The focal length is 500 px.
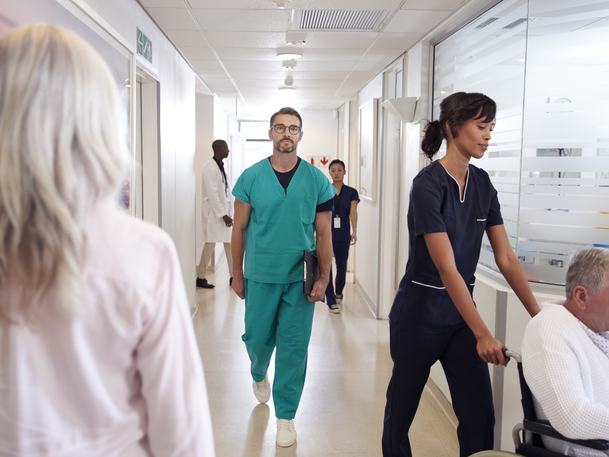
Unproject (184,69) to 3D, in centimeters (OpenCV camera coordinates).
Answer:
(-113, -149, 468)

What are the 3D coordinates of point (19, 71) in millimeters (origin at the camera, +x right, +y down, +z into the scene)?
(-391, -216, 678)

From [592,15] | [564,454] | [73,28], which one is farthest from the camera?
[592,15]

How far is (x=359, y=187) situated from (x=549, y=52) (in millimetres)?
4117

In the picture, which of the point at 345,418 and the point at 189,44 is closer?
the point at 345,418

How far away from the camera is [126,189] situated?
2616 millimetres

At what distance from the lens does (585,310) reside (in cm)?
155

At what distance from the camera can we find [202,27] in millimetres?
3568

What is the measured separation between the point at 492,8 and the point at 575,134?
96cm

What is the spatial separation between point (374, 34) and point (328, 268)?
79.6 inches

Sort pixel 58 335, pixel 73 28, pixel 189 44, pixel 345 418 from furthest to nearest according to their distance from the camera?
pixel 189 44 > pixel 345 418 > pixel 73 28 > pixel 58 335

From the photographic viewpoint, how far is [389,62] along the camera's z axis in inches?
188

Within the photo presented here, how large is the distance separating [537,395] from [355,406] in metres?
1.71

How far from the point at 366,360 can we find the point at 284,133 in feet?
6.52

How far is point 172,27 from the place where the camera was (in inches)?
141

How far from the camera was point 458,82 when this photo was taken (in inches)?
128

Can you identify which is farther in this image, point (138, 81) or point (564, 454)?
point (138, 81)

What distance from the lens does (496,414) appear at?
2.49m

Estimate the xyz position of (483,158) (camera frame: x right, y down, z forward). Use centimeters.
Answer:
(106, -41, 301)

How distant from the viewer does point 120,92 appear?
254cm

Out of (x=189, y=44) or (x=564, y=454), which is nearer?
(x=564, y=454)

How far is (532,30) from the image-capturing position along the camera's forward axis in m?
2.40

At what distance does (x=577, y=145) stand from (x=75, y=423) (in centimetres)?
234
